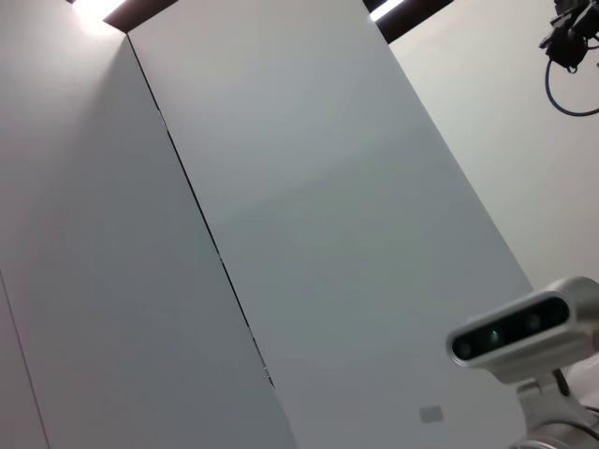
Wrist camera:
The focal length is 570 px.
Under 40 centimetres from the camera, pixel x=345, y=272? Nope.
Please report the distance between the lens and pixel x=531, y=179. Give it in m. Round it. About 3.03 metres from the camera.
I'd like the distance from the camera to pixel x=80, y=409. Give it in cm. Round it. It's roughly 59 centimetres from the lens.
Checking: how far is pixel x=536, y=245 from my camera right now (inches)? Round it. That's 116 inches.
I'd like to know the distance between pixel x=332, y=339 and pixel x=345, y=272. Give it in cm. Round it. It comes to 11 centimetres.
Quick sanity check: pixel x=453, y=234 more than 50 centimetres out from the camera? Yep.
